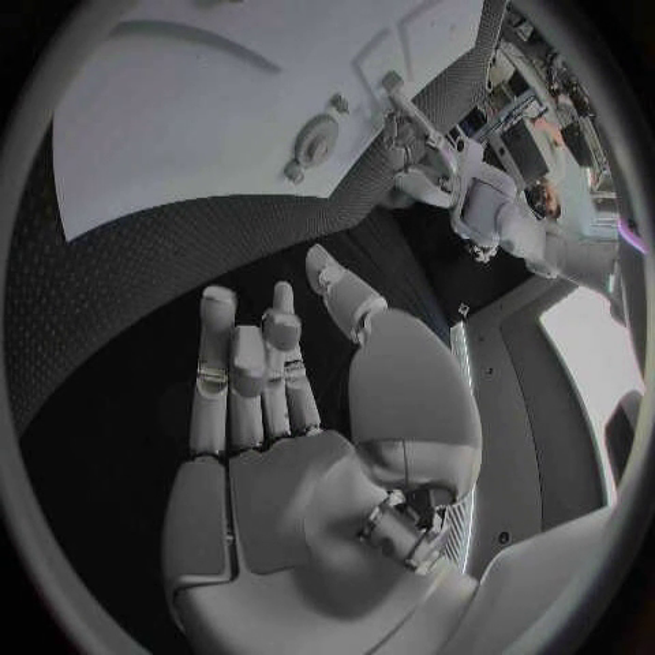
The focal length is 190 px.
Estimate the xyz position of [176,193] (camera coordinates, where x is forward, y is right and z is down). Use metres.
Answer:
(0.110, -0.124, -0.090)

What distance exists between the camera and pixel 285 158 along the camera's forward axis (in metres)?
0.181

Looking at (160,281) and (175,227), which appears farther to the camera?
(160,281)

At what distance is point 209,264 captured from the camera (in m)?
0.239

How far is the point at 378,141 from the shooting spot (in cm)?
27.9

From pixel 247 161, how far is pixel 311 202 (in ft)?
0.678

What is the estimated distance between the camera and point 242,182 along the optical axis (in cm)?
16.4

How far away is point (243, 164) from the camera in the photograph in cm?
14.5

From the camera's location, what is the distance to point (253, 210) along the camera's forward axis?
22.5 centimetres

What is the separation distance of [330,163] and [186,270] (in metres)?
0.253

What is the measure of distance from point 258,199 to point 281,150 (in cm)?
6.7

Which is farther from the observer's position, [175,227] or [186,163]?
[175,227]

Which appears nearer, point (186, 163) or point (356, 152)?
point (186, 163)

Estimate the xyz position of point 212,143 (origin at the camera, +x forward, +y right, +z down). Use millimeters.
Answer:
(101, -87, -115)

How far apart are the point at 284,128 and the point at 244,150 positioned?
4.4cm

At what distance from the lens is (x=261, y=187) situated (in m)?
0.194

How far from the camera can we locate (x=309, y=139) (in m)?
0.165

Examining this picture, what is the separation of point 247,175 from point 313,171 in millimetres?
119

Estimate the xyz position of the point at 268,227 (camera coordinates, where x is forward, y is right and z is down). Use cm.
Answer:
(29.1, -9.4, -13.7)

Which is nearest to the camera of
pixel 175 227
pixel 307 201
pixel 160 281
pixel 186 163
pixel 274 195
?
pixel 186 163

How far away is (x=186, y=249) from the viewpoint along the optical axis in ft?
0.579

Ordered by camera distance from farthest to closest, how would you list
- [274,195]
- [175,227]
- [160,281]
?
[274,195]
[160,281]
[175,227]

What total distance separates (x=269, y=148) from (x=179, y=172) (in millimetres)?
93
